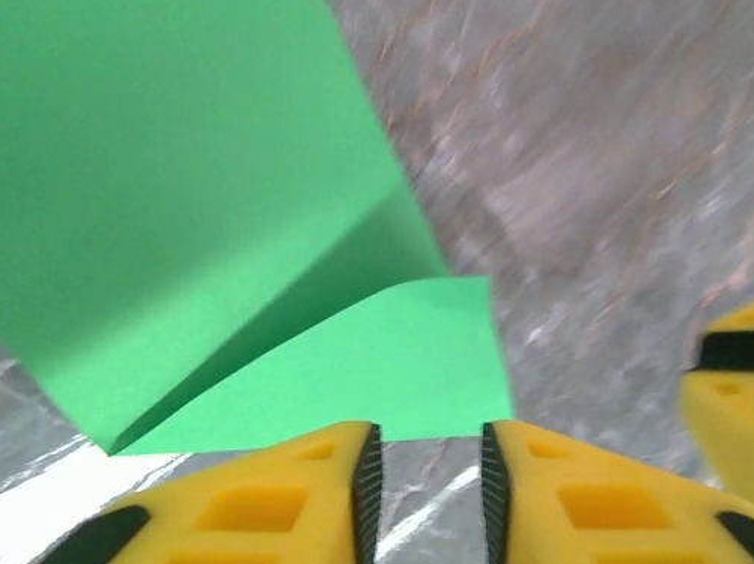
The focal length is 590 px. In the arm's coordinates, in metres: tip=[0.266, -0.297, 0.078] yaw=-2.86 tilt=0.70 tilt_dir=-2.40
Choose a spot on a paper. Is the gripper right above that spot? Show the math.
Paper: at (354, 361)
Going straight down, the gripper lands at: (268, 333)
Error right in the picture ≈ 0.023 m
Error up in the picture ≈ -0.012 m
Picture right, in the arm's axes = (cos(yaw), sin(yaw)) = (cos(-2.86), sin(-2.86)) = (-0.961, -0.278)
Picture up, in the arm's axes = (-sin(yaw), cos(yaw)) = (0.278, -0.961)
Move = error right × picture right + error up × picture up = 0.023 × (-0.961, -0.278) + (-0.012) × (0.278, -0.961) = (-0.025, 0.005) m
Target = tip + move = (0.266, -0.297) + (-0.025, 0.005) = (0.241, -0.292) m
Length of the move = √((-0.025)² + 0.005²) = 0.025 m
Lined up (within 0.02 m)? 0.025 ≥ 0.02, so no
